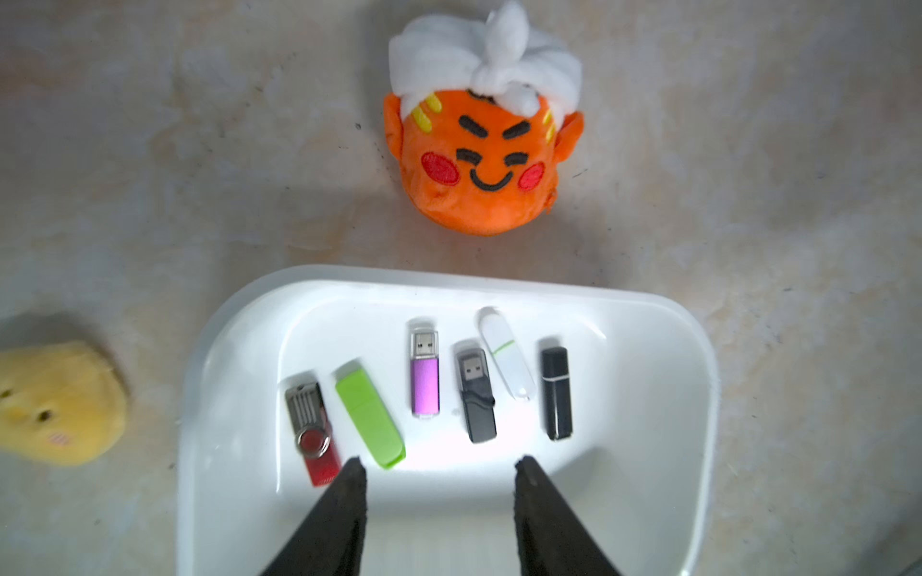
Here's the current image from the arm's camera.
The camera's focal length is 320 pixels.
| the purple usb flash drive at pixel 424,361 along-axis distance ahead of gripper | 86 mm |
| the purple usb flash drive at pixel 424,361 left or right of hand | left |
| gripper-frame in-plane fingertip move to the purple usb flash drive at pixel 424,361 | left 17 mm, then down 31 mm |
